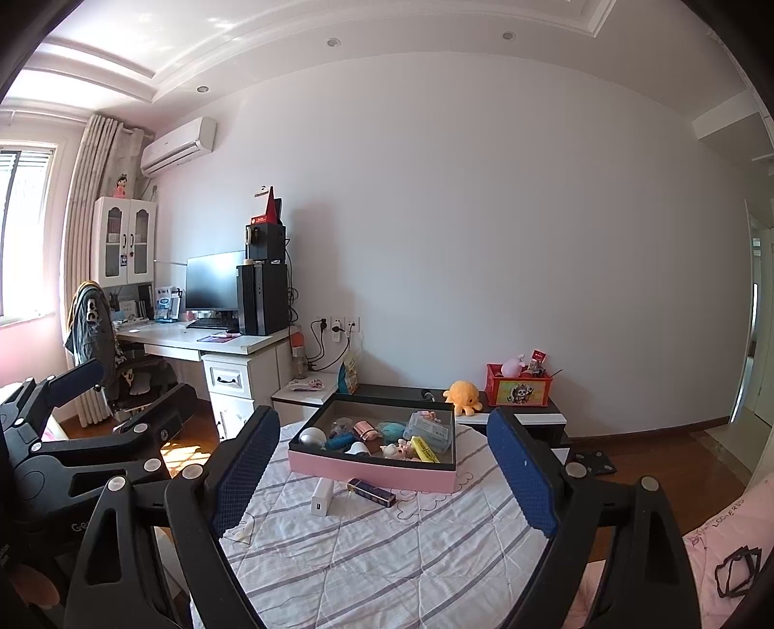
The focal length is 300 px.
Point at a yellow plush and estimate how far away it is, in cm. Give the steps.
Position in the image: (462, 396)
Edges: (455, 381), (470, 416)
Apparent span = √((470 − 455)² + (416 − 381)²) = 38 px
Real span ≈ 18.0 cm
Distance from the camera = focal length × real span ÷ apparent span = 300 × 18.0 ÷ 38 = 142.1 cm
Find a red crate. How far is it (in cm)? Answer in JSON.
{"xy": [517, 391], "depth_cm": 137.6}
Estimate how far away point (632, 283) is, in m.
1.338
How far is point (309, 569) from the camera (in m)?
0.267
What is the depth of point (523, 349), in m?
1.547
